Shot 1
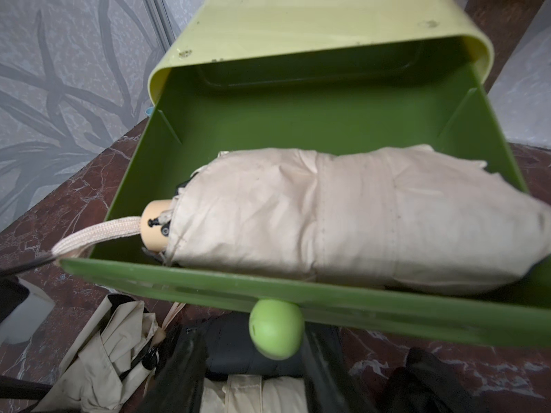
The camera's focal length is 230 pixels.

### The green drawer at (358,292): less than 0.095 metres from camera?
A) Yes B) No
A) Yes

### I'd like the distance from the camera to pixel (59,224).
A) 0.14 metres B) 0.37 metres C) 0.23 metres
B) 0.37 metres

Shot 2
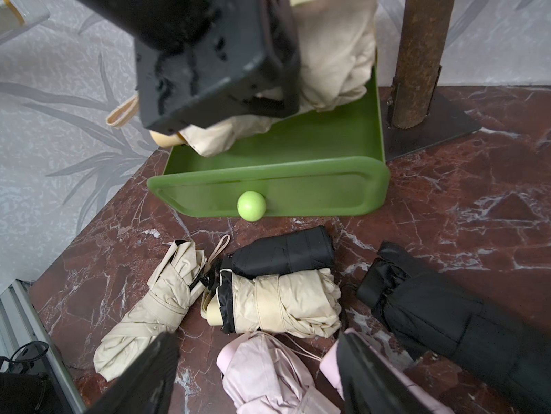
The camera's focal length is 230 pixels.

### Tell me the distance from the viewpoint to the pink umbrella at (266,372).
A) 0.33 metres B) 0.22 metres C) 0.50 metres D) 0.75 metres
B) 0.22 metres

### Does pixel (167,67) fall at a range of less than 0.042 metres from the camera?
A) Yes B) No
B) No

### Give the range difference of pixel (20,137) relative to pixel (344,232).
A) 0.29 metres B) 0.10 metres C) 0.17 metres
B) 0.10 metres

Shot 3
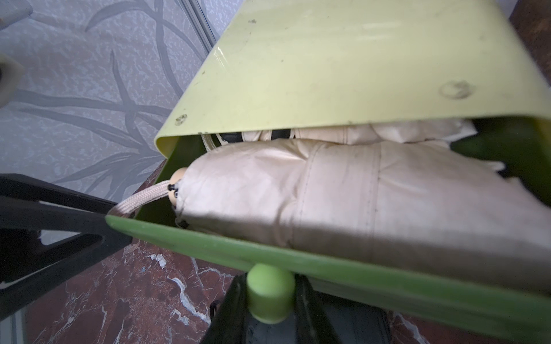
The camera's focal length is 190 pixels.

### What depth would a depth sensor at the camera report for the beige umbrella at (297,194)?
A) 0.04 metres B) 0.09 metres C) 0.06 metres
B) 0.09 metres

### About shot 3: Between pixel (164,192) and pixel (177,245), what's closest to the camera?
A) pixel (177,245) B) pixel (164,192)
A) pixel (177,245)

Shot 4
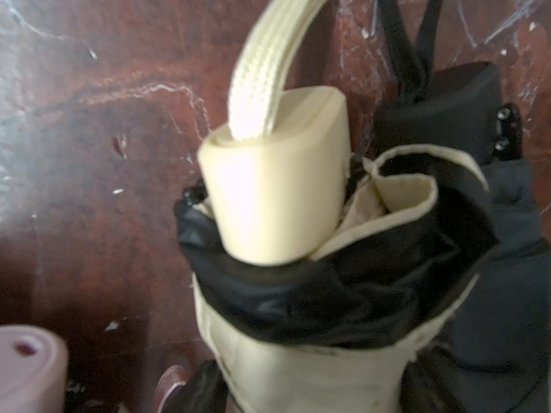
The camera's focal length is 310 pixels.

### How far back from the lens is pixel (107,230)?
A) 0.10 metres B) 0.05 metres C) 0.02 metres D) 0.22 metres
A) 0.10 metres

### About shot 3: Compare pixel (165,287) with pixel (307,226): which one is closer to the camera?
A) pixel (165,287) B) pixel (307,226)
B) pixel (307,226)

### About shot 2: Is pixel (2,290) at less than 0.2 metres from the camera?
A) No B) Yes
A) No

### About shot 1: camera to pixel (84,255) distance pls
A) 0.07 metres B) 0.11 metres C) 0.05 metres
B) 0.11 metres

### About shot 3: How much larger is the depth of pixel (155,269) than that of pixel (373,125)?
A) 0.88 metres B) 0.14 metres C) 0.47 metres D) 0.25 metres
D) 0.25 metres

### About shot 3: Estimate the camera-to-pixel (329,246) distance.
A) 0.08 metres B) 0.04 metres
A) 0.08 metres

